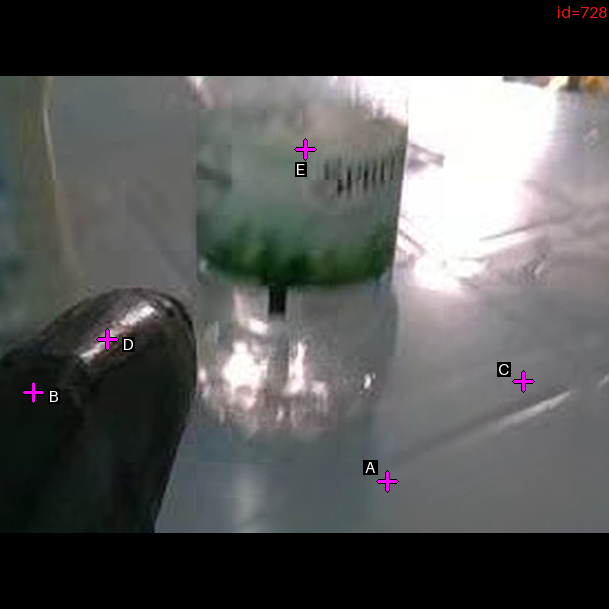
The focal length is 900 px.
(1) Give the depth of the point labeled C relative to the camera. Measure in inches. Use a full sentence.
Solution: The depth of the point labeled C is 11.4 inches.
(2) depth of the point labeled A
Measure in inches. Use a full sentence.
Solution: The depth of the point labeled A is 9.6 inches.
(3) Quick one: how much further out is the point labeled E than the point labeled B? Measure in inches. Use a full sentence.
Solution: The distance from the camera to the point labeled E exceeds that to the point labeled B by 6.0 inches.
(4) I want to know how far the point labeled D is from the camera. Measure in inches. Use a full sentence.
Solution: The point labeled D appears at a camera distance of 3.3 inches.
